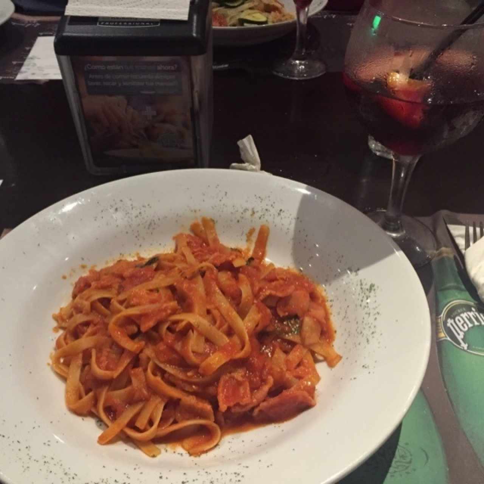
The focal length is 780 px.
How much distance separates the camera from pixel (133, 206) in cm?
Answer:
around 70.2 cm
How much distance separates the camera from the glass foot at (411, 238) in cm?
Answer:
around 70.9 cm
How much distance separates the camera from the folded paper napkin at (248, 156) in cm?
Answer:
around 79.1 cm
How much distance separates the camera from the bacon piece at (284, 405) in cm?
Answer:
around 57.5 cm
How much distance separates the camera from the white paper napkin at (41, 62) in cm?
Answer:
around 98.5 cm
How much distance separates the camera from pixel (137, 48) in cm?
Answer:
around 69.8 cm
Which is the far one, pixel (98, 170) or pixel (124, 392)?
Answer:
pixel (98, 170)
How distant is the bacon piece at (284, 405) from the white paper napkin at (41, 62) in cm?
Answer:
around 60.9 cm
